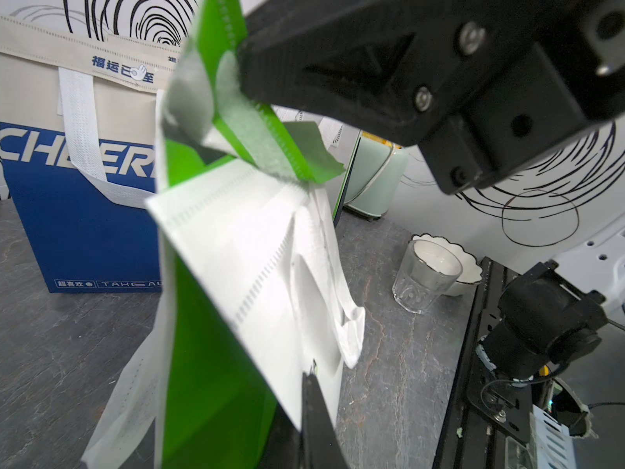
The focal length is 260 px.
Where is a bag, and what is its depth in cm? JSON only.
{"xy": [73, 83], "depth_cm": 23.8}
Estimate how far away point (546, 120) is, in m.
0.080
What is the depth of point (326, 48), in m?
0.068
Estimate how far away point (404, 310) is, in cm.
43.1
